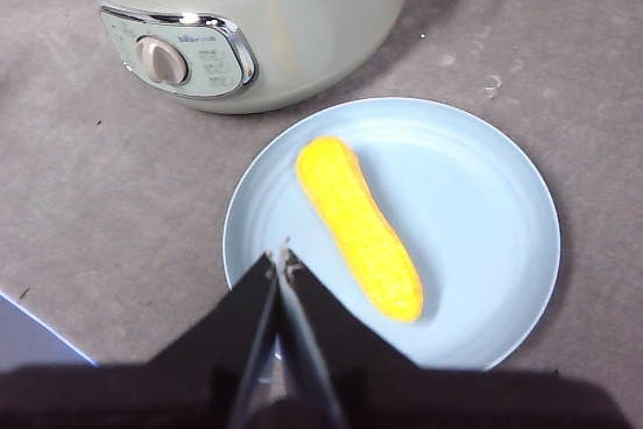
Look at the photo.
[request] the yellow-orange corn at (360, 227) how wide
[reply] Probably around 3.5 cm.
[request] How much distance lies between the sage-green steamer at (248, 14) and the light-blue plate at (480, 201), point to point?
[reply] Straight line: 18.9 cm.
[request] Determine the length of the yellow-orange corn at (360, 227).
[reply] Looks like 12.9 cm.
